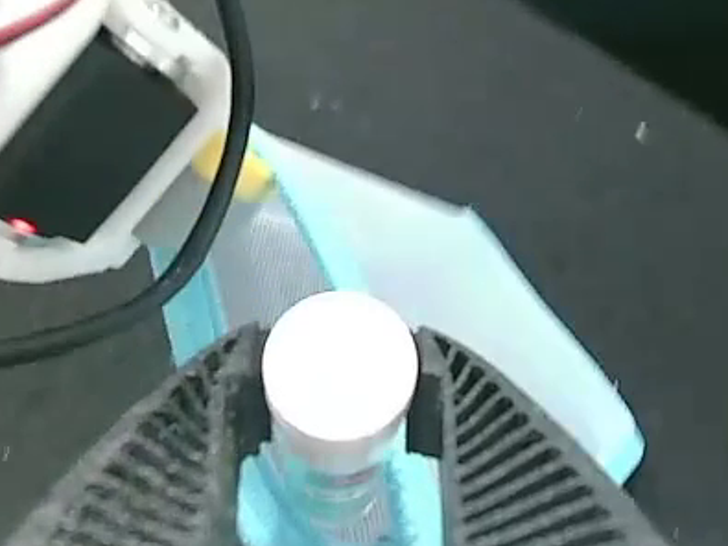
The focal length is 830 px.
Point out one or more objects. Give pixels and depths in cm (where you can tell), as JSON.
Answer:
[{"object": "glue stick", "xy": [340, 369], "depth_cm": 11.7}, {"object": "pouch", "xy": [445, 301], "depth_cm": 34.4}, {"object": "black cable", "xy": [240, 67]}]

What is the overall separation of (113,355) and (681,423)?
218mm

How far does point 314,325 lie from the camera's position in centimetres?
12.0

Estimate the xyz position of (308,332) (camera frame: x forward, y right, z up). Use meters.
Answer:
(0.119, -0.008, -0.008)

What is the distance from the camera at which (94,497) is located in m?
0.093

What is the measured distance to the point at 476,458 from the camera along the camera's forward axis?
3.91 inches

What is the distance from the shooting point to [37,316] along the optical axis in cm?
32.0

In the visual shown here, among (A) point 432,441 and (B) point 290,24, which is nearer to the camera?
(A) point 432,441

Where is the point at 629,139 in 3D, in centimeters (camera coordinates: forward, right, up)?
(42.4, 13.7, 6.9)

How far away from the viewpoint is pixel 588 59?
461 mm

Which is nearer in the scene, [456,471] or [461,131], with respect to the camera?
[456,471]

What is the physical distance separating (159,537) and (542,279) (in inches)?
11.49

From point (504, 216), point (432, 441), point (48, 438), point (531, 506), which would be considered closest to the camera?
point (531, 506)

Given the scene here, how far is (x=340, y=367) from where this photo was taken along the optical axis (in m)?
0.117

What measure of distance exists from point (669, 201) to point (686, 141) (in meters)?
0.049

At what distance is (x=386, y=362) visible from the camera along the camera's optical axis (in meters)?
0.118

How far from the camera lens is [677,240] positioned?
0.386m
